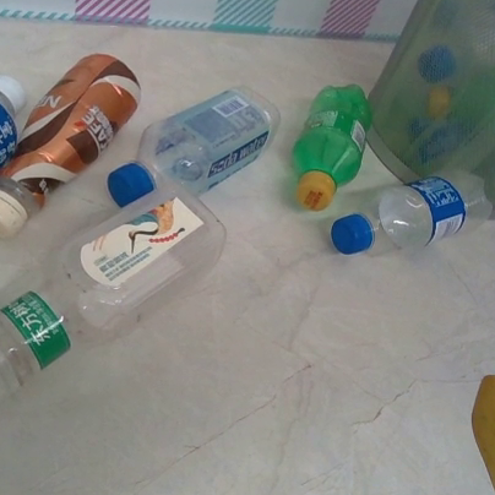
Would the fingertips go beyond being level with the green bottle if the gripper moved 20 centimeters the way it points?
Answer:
no
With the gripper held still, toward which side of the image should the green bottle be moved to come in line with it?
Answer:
left
